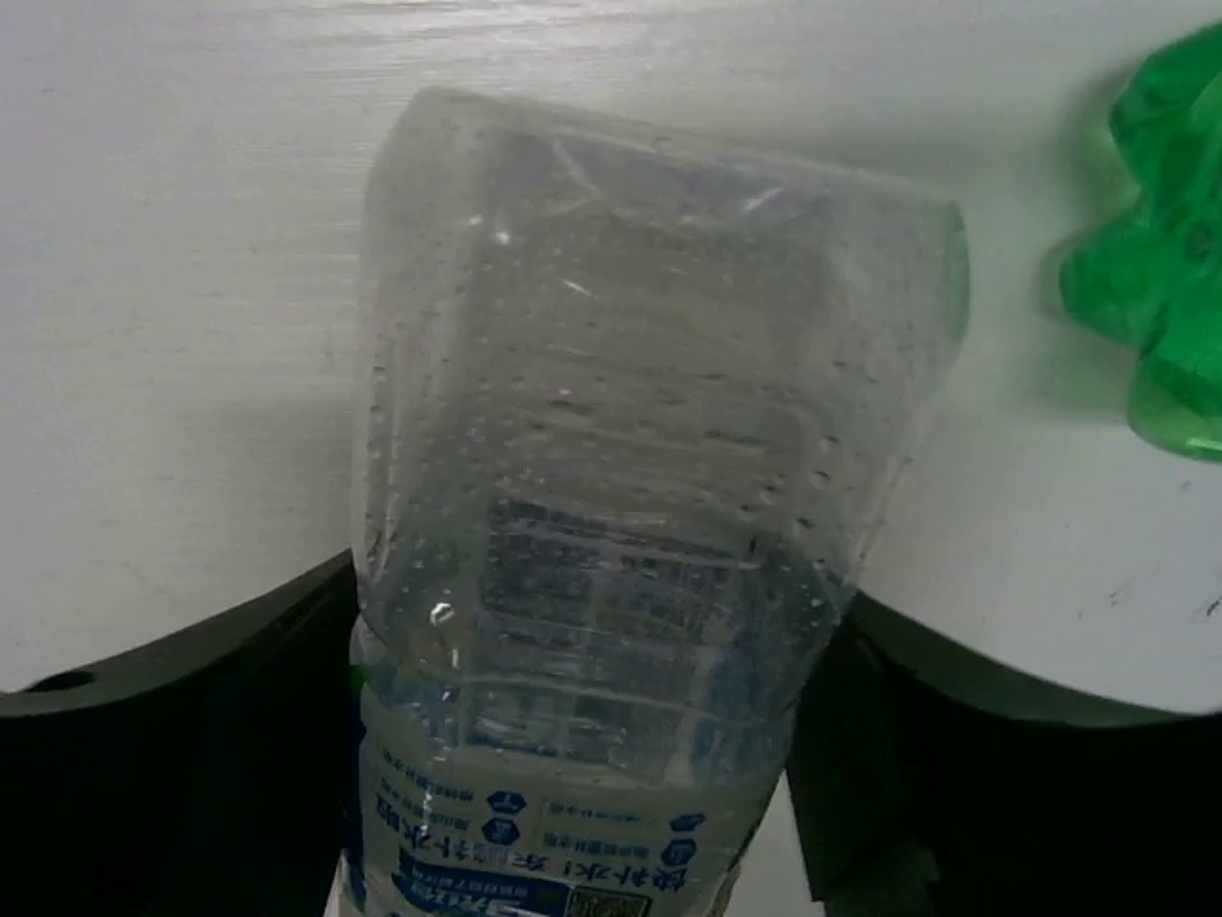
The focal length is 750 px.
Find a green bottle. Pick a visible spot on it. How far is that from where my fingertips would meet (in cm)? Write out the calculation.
Where the fingertips would meet: pixel (579, 553), depth ≈ 14.9 cm
Green bottle: pixel (1142, 281), depth ≈ 10.4 cm
Forward = object depth − fingertip depth = 10.4 − 14.9 = -4.5 cm
Right of the fingertips ≈ 8.1 cm
Down from the fingertips ≈ -4.3 cm
Total distance = √(forward² + right² + down²) = √((-4.5)² + 8.1² + (-4.3)²) = 10.2 cm
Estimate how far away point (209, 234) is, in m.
0.12
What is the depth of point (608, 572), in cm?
9.5
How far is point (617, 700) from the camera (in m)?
0.09
